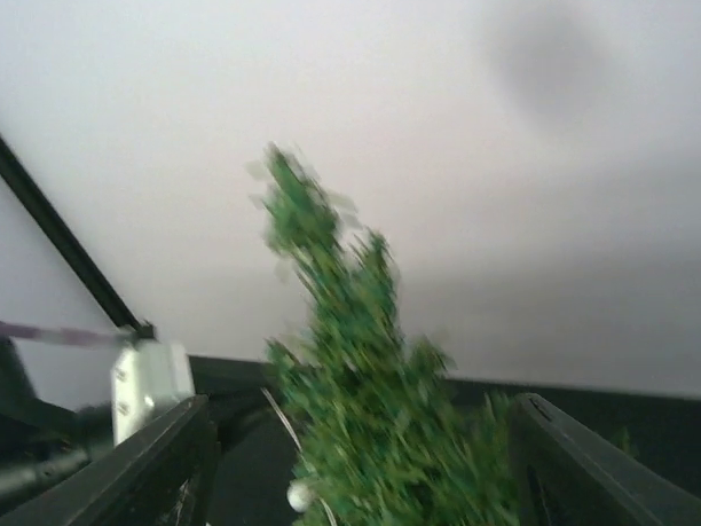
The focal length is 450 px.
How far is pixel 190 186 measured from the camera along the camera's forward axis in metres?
0.625

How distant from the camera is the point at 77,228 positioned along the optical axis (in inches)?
31.53

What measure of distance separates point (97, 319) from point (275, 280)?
43.8 centimetres

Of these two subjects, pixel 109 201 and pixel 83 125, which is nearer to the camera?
pixel 83 125

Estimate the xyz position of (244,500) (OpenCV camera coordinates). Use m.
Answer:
(-0.145, 0.325, 0.610)

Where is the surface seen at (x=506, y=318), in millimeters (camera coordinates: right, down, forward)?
(195, 68, 558)

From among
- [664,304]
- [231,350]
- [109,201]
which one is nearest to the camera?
[664,304]

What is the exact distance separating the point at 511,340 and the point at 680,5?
0.385m

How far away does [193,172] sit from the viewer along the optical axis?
1.997 feet

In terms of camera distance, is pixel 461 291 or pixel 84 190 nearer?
pixel 461 291

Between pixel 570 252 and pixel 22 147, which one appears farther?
pixel 22 147

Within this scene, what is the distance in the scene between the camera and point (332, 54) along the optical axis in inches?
17.32

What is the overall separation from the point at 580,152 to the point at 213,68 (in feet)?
1.290

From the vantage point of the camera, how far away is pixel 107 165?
0.666 m

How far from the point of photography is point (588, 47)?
359 millimetres

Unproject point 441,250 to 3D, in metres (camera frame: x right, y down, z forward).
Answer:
(0.108, -0.015, 0.533)

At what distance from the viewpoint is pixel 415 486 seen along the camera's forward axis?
6.60 inches

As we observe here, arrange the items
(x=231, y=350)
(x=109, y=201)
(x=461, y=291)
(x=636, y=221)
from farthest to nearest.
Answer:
(x=231, y=350), (x=109, y=201), (x=461, y=291), (x=636, y=221)

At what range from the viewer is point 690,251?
1.397 ft

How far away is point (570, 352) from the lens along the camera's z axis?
55.3 centimetres

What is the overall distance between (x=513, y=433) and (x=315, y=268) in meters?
0.091

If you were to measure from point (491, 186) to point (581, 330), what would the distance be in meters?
0.214
